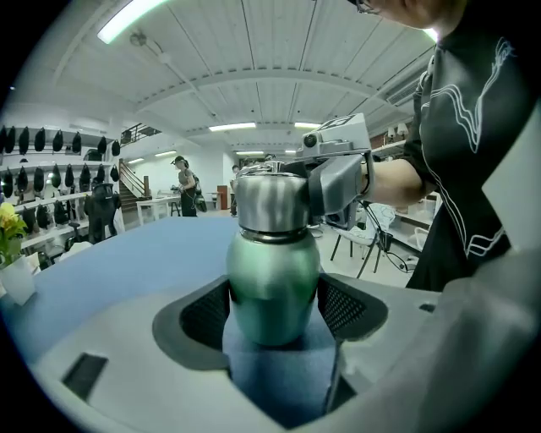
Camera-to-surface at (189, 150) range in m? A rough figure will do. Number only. 4.2
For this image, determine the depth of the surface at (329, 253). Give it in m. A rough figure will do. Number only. 1.7
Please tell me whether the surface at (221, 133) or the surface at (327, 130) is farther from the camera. surface at (221, 133)
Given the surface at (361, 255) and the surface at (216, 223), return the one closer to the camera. surface at (216, 223)
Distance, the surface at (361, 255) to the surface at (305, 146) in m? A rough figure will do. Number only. 2.0
